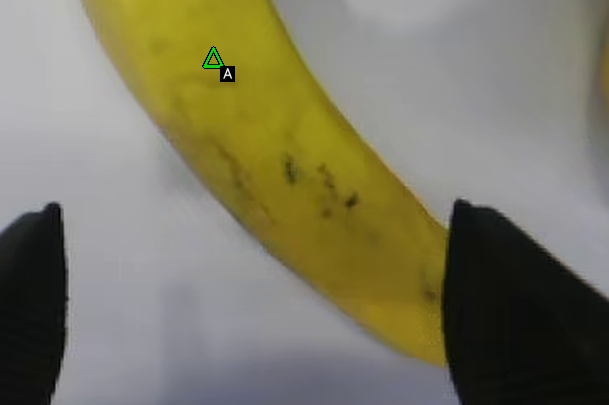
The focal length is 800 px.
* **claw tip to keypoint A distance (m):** 0.046
